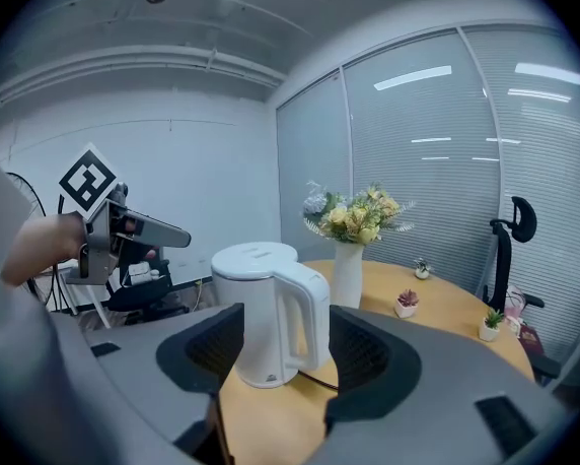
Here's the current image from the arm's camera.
Need the farther of point 268,229 and point 334,100 from the camera.
Answer: point 268,229
Given point 382,108 and point 321,301, return the one closer to the camera.
Answer: point 321,301
Point 278,109 farther than point 158,182 by (m)?
Answer: 0.42
Determine the distance from point 268,229 to point 334,100. (in m)
Answer: 1.82
What's the distance from my viewpoint to point 177,257 (m)?
Answer: 1.62
Roughly how far is point 382,108 from point 278,109 in the actual scene (m)?
Answer: 1.47
